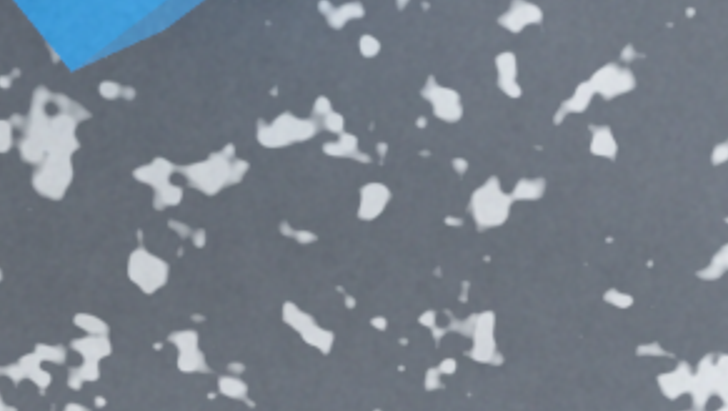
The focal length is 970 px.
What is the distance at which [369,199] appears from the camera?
0.138 meters

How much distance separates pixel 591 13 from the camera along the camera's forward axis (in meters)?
0.128

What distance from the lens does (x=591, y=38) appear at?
12.9cm

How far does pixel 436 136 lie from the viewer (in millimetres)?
135

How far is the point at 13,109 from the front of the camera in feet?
0.454

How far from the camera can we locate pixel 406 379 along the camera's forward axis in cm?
14.6
